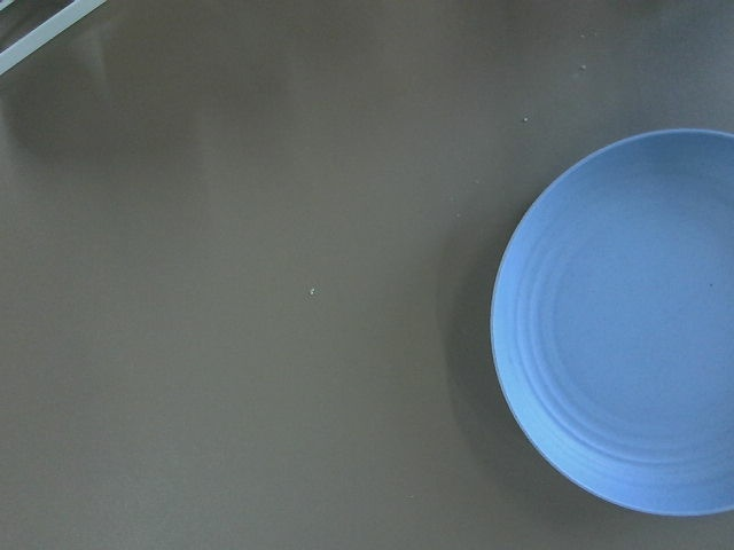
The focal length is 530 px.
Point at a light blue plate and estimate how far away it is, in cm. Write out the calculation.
Pixel: (613, 303)
Edges: (612, 144), (612, 501)
Size in pixels = 501 − 144 = 357 px
Physical size ≈ 20.8 cm
Depth = focal length × physical size ÷ size in pixels = 530 × 20.8 ÷ 357 = 30.9 cm
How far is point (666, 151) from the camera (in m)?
0.319
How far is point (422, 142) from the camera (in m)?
0.339
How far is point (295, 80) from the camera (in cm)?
33.9
